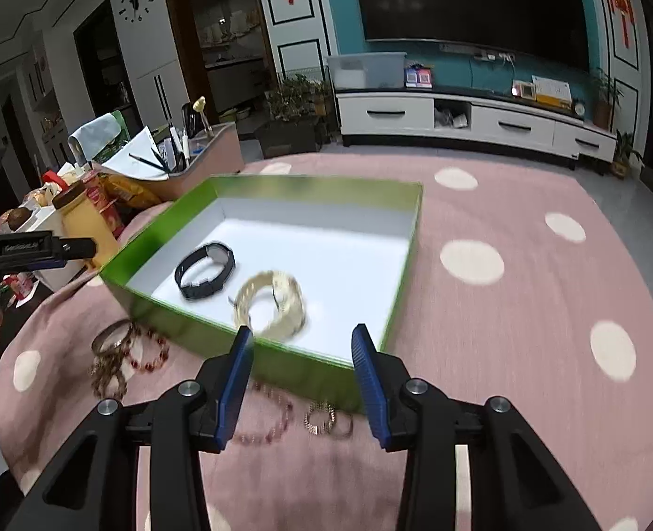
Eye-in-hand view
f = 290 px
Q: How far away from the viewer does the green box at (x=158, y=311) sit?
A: 19.7 cm
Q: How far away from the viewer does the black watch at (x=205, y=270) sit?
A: 32.3 cm
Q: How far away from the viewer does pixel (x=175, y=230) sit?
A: 32.1 cm
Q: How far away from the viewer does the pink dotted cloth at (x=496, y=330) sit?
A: 21.7 cm
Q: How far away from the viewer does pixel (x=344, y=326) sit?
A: 24.1 cm
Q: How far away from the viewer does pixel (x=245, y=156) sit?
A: 199.6 cm
